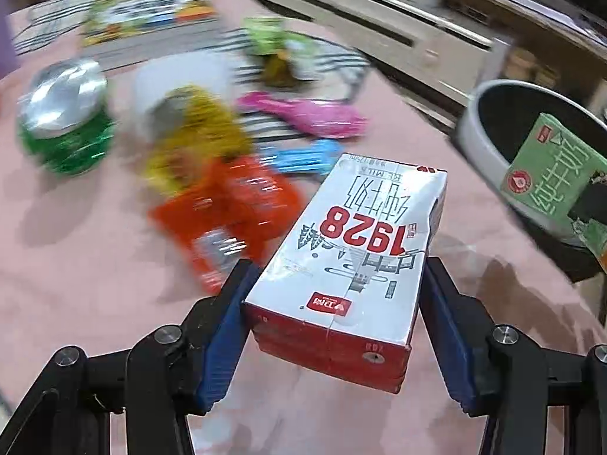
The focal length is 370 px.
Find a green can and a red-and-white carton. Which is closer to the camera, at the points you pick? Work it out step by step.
Green can: at (65, 122), depth ~ 17.1 cm
Red-and-white carton: at (354, 252), depth ~ 11.0 cm
Compare the depths: 11.0 < 17.1
Closer to the camera: red-and-white carton
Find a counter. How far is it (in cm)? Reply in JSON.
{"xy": [29, 257], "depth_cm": 16.6}
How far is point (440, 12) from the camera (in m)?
1.106
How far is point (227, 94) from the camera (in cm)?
24.5
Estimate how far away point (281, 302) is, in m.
0.095
